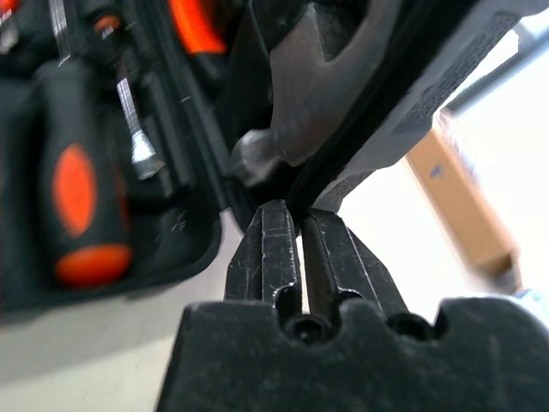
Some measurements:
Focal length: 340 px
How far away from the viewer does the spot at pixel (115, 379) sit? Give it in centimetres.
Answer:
12.8 centimetres.
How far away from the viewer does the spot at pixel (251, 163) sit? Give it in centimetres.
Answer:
12.9 centimetres.
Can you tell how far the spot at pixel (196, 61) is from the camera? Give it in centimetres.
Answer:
16.3 centimetres.
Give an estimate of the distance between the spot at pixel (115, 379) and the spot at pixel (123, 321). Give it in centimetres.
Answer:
2.2 centimetres.
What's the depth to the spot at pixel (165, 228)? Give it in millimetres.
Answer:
166 millimetres.
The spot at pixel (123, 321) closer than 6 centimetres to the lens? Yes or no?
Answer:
No.
